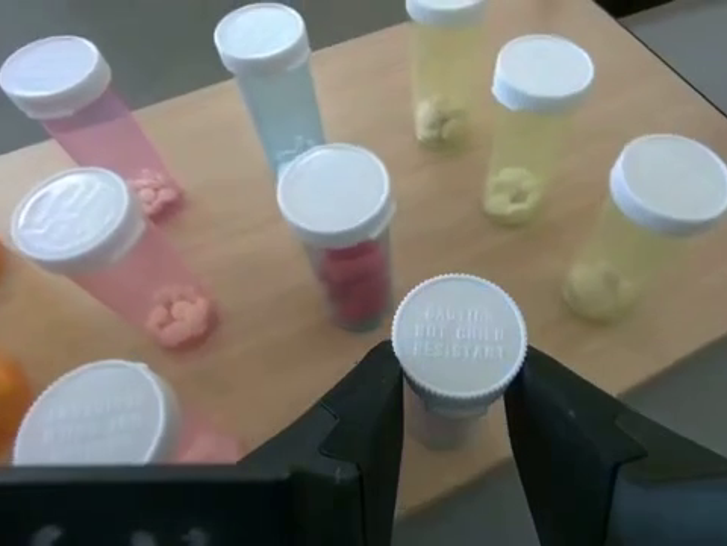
> By what amount is the point at 127,173 deeper than the cap located at 459,340? In centimeters, please.
Approx. 8.3 centimetres
> Of the point at 721,91 and the point at 449,111, which has the smaller depth?
The point at 449,111
> The cap located at 459,340 and the point at 362,326: distance? In centimeters, please.
Approx. 7.2 centimetres
> I'd like the distance from the camera to the point at 711,123. In centimeters, please.
Approx. 19.5 centimetres
> How far away from the viewer does the point at 105,117 sit? In centimeters, please.
Approx. 15.4 centimetres
> Does the point at 224,52 fall at a range of less than 6 centimetres from the camera? (yes/no)
No
> In this picture, how far from the camera is the point at 362,326? In centimeters, please.
Approx. 16.5 centimetres
> I need the actual distance from the point at 127,173 to the point at 224,52, not the on-screen one. In centimeters, please.
Approx. 6.1 centimetres
